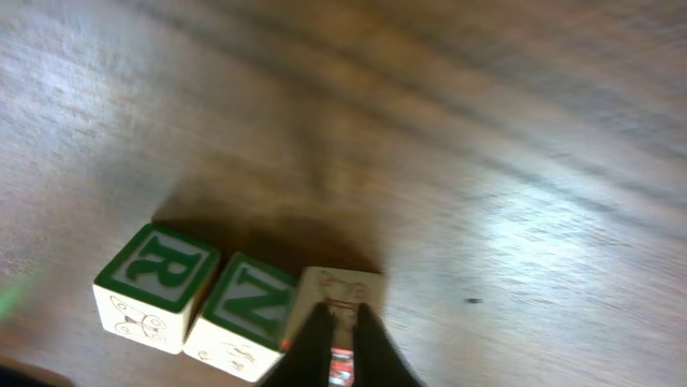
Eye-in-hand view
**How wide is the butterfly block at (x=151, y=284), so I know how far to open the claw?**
0.032 m

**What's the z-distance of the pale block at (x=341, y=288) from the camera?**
0.117 m

